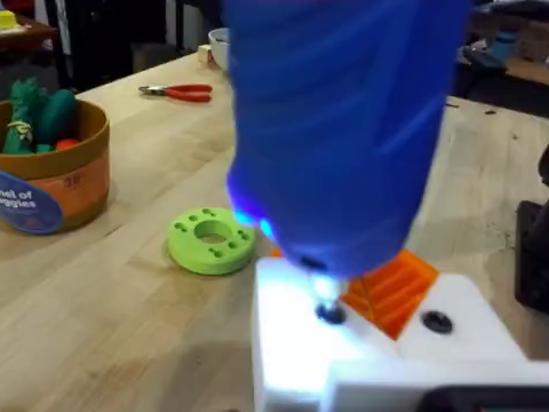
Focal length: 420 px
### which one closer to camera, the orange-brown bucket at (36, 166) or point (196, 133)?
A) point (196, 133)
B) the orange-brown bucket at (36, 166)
B) the orange-brown bucket at (36, 166)

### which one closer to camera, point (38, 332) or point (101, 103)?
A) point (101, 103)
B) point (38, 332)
B) point (38, 332)

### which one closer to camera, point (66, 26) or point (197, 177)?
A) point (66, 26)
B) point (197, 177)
B) point (197, 177)

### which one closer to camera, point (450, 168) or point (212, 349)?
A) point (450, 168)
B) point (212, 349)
B) point (212, 349)

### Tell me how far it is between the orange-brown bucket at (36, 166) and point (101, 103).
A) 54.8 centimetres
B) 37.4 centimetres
B) 37.4 centimetres

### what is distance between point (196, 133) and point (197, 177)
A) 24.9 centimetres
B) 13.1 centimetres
B) 13.1 centimetres

